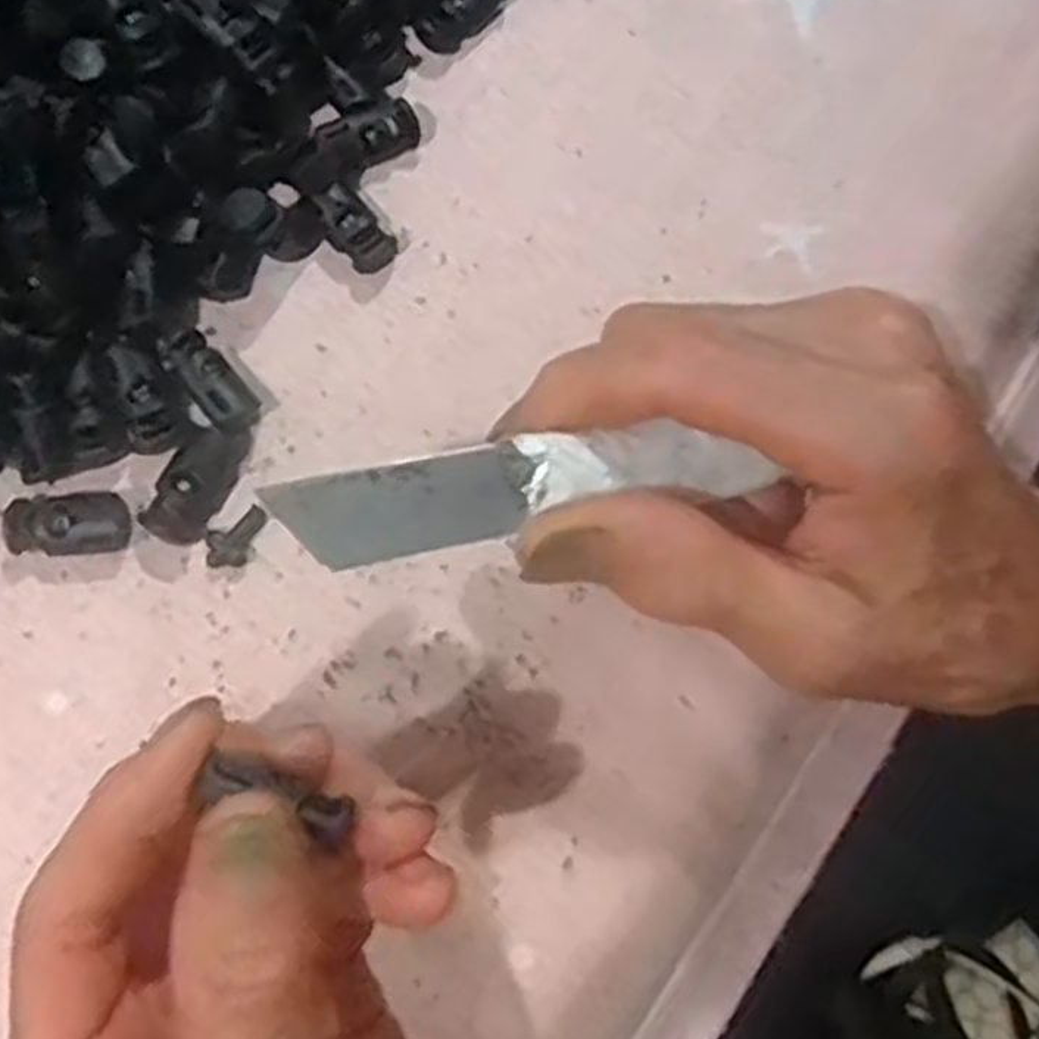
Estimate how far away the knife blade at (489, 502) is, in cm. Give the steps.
Edge pixels: (286, 529), (743, 446)
Physical size ≈ 9.0 cm
Size in the image = √((743 − 286)² + (529 − 446)²) = 464 px
Focal length ≈ 1180 px
Depth = focal length × physical size / size in the image = 1180 × 9.0 / 464 = 22.9 cm
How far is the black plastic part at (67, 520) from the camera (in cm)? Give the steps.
Edge pixels: (1, 529), (132, 520)
Physical size ≈ 3.1 cm
Size in the image = √((132 − 1)² + (529 − 520)²) = 131 px
Depth = focal length × physical size / size in the image = 1180 × 3.1 / 131 = 27.9 cm
